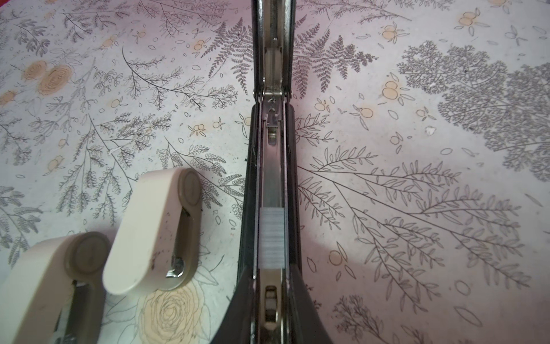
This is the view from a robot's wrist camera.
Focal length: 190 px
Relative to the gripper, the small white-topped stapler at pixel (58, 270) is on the left.
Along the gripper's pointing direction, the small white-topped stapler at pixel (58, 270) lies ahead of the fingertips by 0.008 m.
